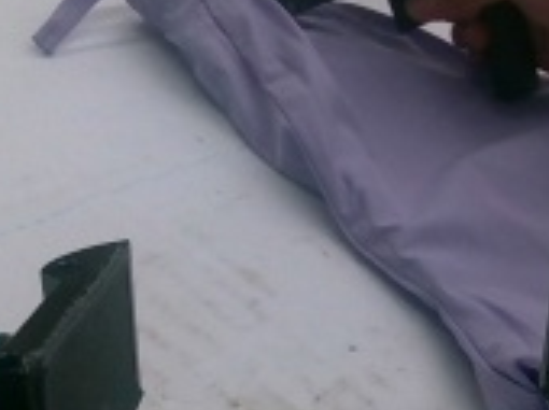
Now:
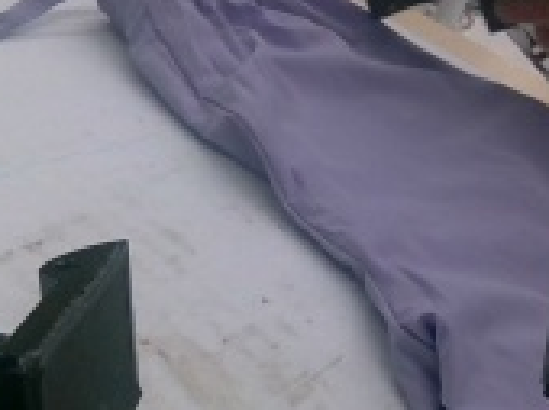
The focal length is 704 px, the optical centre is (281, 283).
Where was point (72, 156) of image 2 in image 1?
[134, 185]
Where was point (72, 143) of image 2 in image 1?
[133, 169]
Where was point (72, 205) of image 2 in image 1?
[141, 242]
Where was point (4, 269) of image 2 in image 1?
hidden
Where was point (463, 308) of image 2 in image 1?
out of view
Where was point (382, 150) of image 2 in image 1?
[455, 169]
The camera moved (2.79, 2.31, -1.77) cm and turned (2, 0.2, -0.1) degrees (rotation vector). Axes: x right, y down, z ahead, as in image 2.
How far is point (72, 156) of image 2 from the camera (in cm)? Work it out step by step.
Same point in image 1: (134, 185)
Lens distortion: small
Corrected for the turn = (134, 185) rotated by (-2, -0.2, 0.1) degrees = (132, 210)
Disparity in x = 132 - 72 = 60 px
Pixels from centre = 132 - 281 = -149 px
Depth = (focal length × move right - pixels from centre × move ahead) / disparity = (704 × 2.79 - (-149) × (-1.77)) / 60 = (1964.16 - 263.73) / 60 = 1700.43 / 60 = 28.3 cm
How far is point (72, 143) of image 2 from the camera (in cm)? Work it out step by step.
Same point in image 1: (133, 169)
Lens distortion: small
Corrected for the turn = (133, 169) rotated by (-2, -0.2, 0.1) degrees = (131, 194)
Disparity in x = 131 - 72 = 59 px
Pixels from centre = 131 - 281 = -150 px
Depth = (focal length × move right - pixels from centre × move ahead) / disparity = (704 × 2.79 - (-150) × (-1.77)) / 59 = (1964.16 - 265.5) / 59 = 1698.66 / 59 = 28.8 cm
